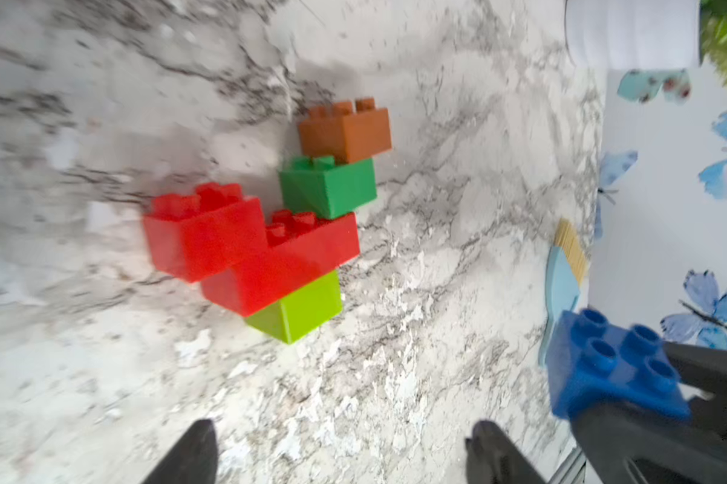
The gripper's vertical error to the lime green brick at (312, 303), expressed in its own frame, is 2.1 cm down.
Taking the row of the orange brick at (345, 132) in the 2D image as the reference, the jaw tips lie below it.
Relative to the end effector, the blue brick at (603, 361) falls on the right.
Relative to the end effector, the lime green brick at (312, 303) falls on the left.
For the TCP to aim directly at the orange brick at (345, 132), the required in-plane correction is 0.2 cm to the right and 3.6 cm up.
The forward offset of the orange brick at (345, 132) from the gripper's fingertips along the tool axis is 10.6 cm.
